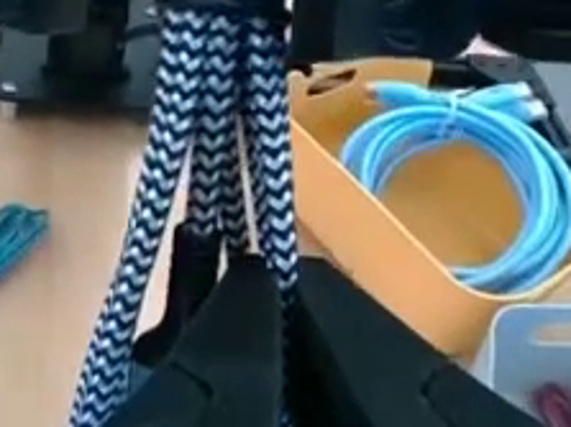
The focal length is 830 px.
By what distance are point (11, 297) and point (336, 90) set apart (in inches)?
9.80

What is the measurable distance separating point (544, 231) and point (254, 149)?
0.438 m

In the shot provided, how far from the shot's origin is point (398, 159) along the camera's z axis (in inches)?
22.58

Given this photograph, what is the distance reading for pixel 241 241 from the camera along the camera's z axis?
0.111 metres

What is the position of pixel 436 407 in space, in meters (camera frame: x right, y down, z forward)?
(0.012, 0.016, 0.070)

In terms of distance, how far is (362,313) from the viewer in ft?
0.293

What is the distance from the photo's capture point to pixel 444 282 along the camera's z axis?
470 mm

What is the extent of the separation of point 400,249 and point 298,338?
39.9 cm

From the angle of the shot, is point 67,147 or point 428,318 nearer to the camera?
point 428,318

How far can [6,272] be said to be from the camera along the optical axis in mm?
480

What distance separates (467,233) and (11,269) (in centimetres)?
30.6

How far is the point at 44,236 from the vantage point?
50.5 centimetres

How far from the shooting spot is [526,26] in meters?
0.163

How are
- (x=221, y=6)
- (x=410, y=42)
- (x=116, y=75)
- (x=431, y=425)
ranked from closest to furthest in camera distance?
(x=431, y=425) → (x=221, y=6) → (x=410, y=42) → (x=116, y=75)

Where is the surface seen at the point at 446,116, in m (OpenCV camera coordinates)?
(0.105, -0.065, 0.558)

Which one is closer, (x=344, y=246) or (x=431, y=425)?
(x=431, y=425)

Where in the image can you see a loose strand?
(121, 323)

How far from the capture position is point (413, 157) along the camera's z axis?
0.584 meters
